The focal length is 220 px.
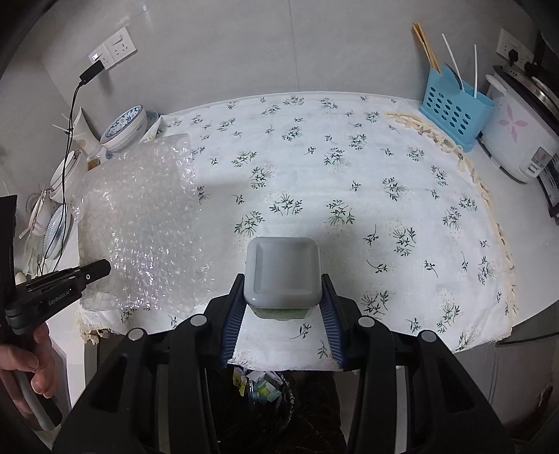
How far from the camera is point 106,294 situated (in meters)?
0.176

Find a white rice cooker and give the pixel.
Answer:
(516, 136)

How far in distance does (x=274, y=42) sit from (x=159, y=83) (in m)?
0.319

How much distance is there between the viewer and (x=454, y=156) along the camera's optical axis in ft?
1.040

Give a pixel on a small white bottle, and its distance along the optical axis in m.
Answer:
(282,272), 0.108 m

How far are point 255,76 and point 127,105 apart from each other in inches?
16.33

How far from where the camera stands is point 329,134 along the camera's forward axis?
36.9 centimetres

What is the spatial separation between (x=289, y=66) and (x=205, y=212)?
0.375 metres

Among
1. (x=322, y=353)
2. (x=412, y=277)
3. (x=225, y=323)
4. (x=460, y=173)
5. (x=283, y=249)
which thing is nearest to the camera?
(x=225, y=323)

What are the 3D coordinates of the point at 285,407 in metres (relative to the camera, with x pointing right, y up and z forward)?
(0.002, -0.412, 0.366)

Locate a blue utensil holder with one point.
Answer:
(454,111)

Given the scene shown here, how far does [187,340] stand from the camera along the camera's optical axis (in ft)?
0.205

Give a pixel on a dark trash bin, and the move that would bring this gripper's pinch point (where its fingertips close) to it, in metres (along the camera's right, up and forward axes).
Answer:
[265,394], offset (-0.058, -0.450, 0.357)

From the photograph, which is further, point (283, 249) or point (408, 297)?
point (408, 297)

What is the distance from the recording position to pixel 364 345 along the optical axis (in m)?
0.066

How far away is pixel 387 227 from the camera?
0.275m

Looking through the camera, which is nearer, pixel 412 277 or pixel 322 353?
pixel 322 353

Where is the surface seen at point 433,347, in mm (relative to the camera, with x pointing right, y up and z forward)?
(52, -42, 54)

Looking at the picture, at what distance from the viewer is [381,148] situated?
0.341 metres

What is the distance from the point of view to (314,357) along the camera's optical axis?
0.213m

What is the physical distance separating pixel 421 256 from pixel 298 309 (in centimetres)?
22.9
